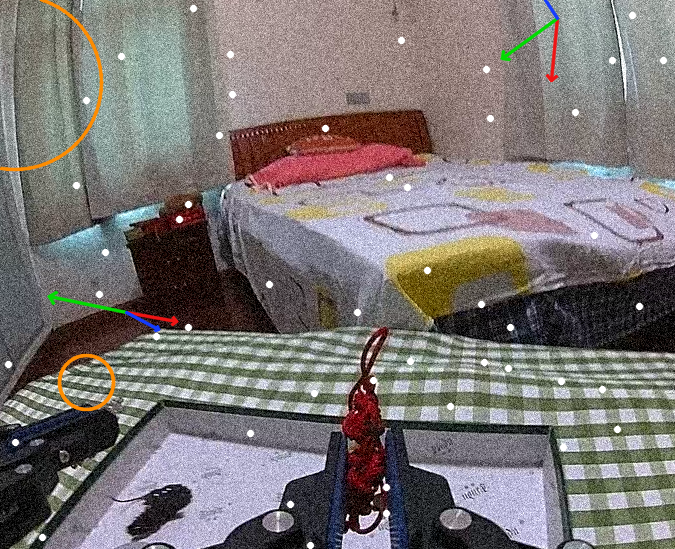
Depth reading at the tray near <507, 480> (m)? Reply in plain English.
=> That's 0.22 metres.
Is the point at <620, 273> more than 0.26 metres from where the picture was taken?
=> yes
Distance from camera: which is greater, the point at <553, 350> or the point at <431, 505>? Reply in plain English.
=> The more distant is the point at <553, 350>.
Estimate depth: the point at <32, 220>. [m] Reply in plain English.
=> That's 1.93 metres.
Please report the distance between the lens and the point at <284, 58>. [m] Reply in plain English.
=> About 2.38 metres.
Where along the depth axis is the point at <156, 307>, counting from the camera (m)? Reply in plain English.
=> It's 2.07 metres away.
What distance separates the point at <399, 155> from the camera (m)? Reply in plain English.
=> The point at <399, 155> sits about 2.20 metres away.
